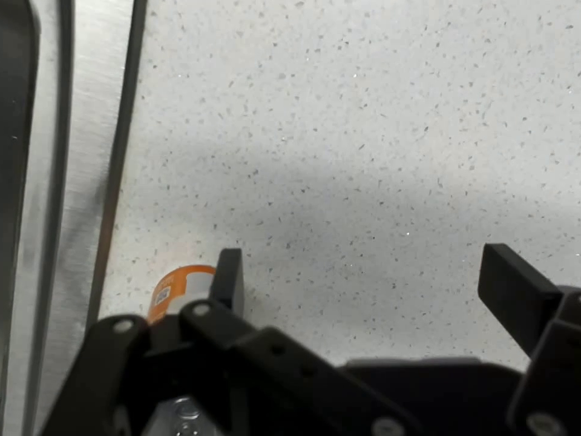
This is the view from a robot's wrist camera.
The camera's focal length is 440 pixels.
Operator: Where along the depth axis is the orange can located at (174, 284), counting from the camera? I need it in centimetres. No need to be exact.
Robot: 26 centimetres.
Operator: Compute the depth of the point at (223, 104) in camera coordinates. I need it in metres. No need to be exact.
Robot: 0.25 metres.
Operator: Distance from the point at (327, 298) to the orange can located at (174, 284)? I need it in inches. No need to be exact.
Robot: 4 inches.
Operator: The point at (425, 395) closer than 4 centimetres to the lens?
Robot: No.
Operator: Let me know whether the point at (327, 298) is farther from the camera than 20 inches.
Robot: No.
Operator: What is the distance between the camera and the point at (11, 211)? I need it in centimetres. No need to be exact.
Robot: 36 centimetres.
